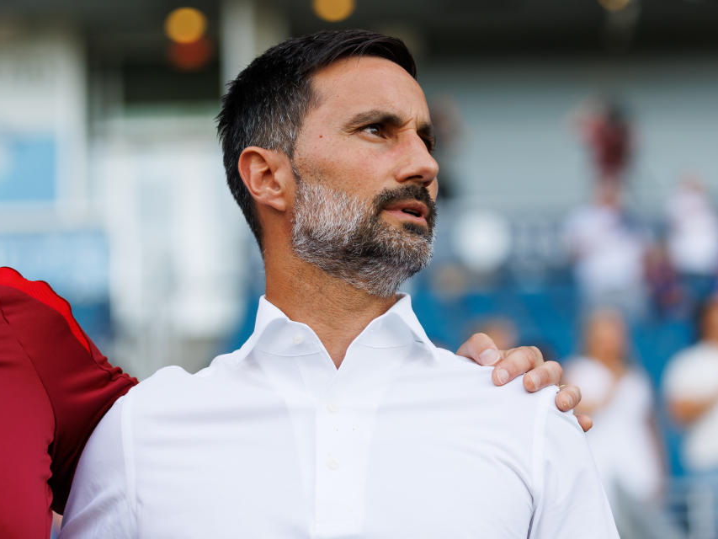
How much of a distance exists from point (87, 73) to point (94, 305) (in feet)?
12.1

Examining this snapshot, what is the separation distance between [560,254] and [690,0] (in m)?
3.82

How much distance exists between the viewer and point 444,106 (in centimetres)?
894

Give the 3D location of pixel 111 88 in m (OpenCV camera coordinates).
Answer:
(-2.81, -2.05, 10.64)

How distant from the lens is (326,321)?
6.30 feet

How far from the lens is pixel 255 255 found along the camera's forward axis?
7.55 m

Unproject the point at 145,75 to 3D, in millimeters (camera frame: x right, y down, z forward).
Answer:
(-2437, -2212, 10686)

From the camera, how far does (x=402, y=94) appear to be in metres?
1.98

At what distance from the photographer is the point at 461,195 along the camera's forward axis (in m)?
9.67

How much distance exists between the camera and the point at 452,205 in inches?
312

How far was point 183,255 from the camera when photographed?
10.2m

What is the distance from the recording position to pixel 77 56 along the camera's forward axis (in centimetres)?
1033

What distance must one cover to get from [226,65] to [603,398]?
544cm

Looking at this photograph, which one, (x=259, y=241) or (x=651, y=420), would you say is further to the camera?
(x=651, y=420)

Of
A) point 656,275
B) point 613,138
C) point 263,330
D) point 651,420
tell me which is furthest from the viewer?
point 613,138

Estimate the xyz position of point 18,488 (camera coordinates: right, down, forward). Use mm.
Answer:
(-523, 336, 1435)

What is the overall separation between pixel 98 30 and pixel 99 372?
9.28 m

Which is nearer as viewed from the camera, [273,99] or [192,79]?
[273,99]

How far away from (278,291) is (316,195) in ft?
0.74

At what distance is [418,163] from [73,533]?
0.96m

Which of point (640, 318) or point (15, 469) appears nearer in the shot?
point (15, 469)

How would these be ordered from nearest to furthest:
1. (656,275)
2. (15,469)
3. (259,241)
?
(15,469) < (259,241) < (656,275)

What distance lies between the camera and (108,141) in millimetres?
10532
